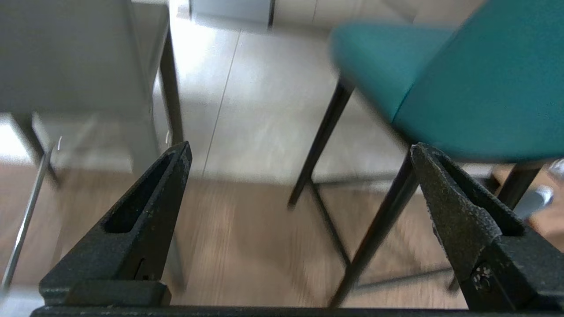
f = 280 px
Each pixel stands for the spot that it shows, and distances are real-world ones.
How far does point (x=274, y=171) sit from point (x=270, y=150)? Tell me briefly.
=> Point (x=270, y=150) and point (x=274, y=171) sit about 12.8 centimeters from each other.
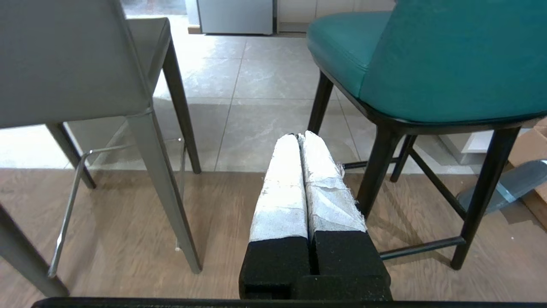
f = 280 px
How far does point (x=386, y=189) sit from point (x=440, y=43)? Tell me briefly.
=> Point (x=440, y=43) and point (x=386, y=189) sit about 78.3 centimeters from each other.
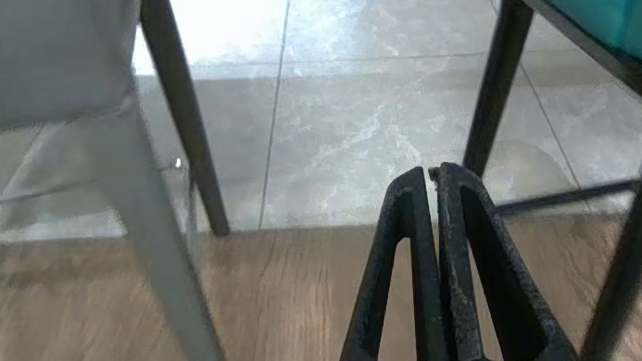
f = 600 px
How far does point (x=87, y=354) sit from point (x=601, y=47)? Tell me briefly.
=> Point (x=601, y=47) and point (x=87, y=354) sit about 80.0 centimeters from each other.
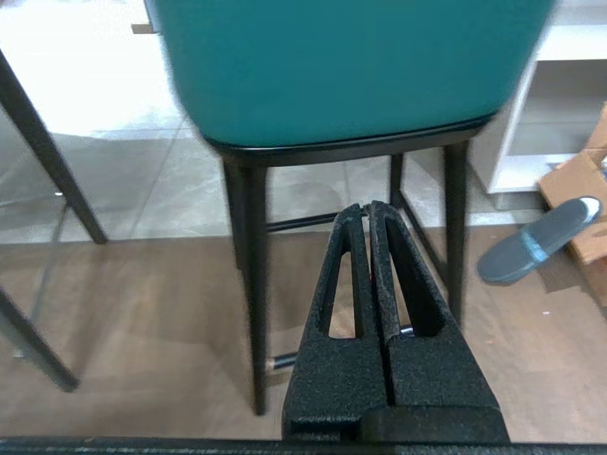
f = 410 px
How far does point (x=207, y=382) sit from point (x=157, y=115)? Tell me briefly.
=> Point (x=157, y=115) and point (x=207, y=382) sit about 114.2 centimeters from each other.
